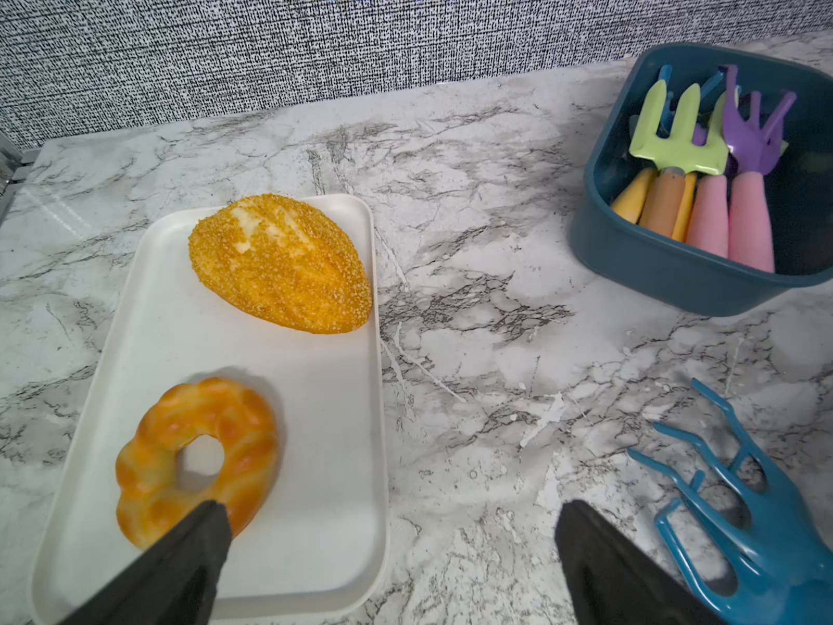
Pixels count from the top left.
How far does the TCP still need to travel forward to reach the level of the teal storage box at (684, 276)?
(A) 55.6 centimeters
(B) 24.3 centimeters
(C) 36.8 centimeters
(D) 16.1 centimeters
D
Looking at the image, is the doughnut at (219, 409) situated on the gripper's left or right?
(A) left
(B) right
A
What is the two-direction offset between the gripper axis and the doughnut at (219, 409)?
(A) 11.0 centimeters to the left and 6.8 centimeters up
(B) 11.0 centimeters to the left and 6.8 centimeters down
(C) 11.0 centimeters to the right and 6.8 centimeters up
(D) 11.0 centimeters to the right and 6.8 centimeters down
B
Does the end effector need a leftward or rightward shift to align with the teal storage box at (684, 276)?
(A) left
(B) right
B
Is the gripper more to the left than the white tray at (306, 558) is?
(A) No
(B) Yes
A
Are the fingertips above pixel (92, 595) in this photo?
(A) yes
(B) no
A
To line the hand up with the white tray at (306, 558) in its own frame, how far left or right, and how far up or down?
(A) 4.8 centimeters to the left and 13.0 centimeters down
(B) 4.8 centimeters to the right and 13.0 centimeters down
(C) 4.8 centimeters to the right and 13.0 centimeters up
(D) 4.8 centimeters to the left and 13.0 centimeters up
A
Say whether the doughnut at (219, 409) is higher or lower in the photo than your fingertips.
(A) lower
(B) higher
B
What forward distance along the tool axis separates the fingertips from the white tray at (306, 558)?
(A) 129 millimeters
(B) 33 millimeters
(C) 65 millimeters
C
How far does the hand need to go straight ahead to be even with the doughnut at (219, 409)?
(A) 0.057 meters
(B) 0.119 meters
B
